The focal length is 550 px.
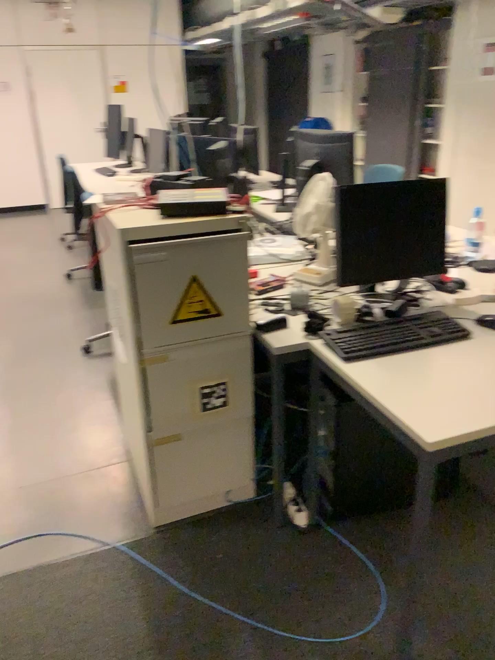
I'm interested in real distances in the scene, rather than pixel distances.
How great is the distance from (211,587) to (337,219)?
128 cm

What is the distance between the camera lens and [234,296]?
1766mm

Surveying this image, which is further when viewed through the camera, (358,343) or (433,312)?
(433,312)

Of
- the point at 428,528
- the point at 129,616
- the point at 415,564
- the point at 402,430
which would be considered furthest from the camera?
the point at 428,528

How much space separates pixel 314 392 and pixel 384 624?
0.74 meters

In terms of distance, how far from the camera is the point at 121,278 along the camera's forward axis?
5.45ft

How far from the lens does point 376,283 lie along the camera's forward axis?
2.05m

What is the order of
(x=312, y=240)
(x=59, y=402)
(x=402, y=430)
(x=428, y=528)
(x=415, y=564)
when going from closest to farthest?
1. (x=402, y=430)
2. (x=415, y=564)
3. (x=428, y=528)
4. (x=312, y=240)
5. (x=59, y=402)

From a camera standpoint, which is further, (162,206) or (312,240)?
(312,240)

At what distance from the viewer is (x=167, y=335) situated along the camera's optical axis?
1720 millimetres

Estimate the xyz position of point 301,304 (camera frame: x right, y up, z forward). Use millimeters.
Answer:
(204, 69, 2027)

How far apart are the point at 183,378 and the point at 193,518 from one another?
60cm

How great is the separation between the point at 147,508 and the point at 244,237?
1.05 meters

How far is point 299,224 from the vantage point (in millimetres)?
2203

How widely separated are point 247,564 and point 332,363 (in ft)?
2.54

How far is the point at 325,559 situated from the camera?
72.9 inches

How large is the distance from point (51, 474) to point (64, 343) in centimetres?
136

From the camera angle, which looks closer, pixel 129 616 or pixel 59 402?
pixel 129 616

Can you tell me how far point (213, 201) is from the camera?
5.73 ft

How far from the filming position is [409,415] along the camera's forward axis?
134 cm

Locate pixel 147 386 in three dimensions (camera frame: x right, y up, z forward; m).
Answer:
(-0.32, -0.20, 1.75)

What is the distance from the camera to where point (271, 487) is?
2.19 m

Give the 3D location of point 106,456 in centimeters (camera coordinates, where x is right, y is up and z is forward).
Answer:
(-62, -59, 242)
